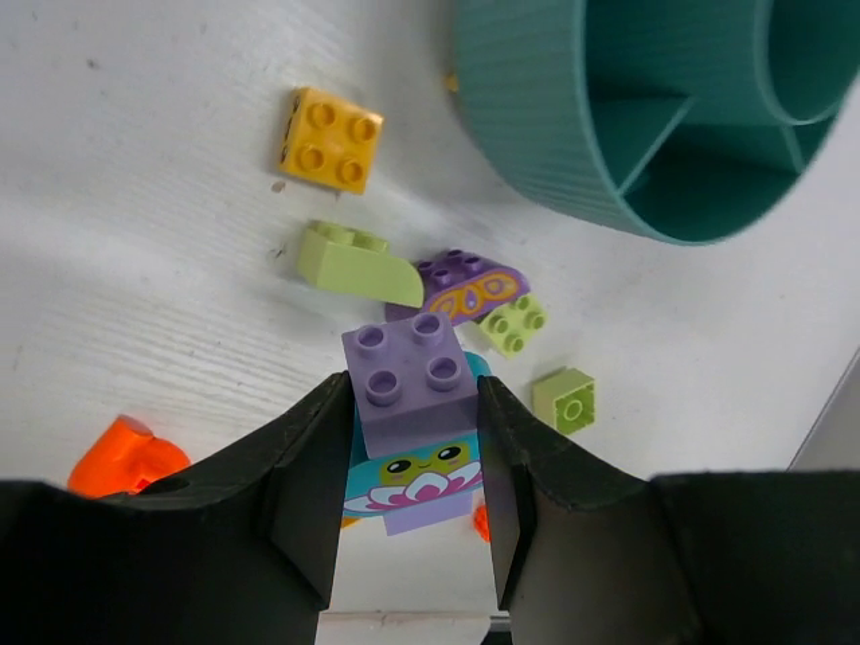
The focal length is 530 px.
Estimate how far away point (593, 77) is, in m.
0.20
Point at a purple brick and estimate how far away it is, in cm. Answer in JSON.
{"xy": [413, 383], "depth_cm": 13.9}
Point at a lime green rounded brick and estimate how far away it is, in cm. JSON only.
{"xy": [562, 395], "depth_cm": 30.0}
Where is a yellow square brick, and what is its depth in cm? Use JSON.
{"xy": [332, 135], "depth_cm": 19.6}
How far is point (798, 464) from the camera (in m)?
0.56
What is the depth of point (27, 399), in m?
0.20
